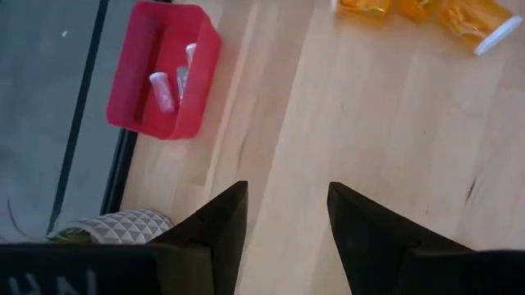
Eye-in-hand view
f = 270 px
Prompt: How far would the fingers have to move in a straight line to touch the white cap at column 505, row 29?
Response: The fingertips are 32.8 centimetres from the white cap at column 505, row 29.

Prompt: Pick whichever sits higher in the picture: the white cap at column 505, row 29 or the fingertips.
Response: In the picture, the white cap at column 505, row 29 appears higher than the fingertips.

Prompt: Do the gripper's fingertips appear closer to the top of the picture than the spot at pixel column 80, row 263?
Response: Yes.

